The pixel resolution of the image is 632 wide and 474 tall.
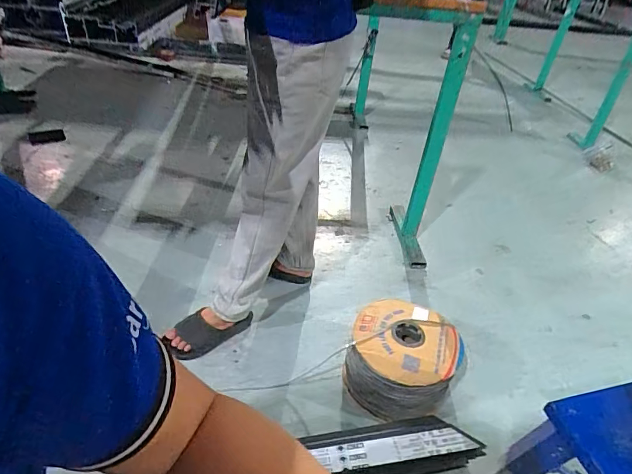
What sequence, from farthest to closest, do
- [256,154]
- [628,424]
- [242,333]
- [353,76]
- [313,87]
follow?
[353,76] > [242,333] > [256,154] > [313,87] > [628,424]

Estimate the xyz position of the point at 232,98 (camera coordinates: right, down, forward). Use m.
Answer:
(-0.513, -0.847, 2.528)

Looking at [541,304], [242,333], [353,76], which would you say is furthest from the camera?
[353,76]

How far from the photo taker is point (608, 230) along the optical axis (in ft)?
6.675

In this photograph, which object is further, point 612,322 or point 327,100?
point 612,322

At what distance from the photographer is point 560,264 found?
1685 millimetres

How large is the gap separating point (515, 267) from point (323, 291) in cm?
80.5

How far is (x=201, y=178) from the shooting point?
1.925 m

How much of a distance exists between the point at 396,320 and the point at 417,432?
0.989ft

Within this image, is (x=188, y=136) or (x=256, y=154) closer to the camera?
(x=256, y=154)

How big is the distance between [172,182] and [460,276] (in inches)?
51.65

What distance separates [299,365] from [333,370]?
0.109 metres

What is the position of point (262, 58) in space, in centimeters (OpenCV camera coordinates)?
(-11.3, -37.9, 87.3)

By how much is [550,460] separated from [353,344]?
26.47 inches

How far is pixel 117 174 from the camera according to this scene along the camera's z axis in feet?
6.289

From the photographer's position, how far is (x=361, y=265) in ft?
5.253

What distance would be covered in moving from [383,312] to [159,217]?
1016 mm

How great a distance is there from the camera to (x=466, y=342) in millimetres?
1343

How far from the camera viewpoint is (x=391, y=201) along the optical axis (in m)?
1.959

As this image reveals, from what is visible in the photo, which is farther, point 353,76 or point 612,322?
point 353,76

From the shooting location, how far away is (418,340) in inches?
42.74

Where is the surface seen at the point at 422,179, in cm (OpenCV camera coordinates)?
(40.3, -21.6, 155.7)

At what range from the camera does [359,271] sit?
1572 millimetres
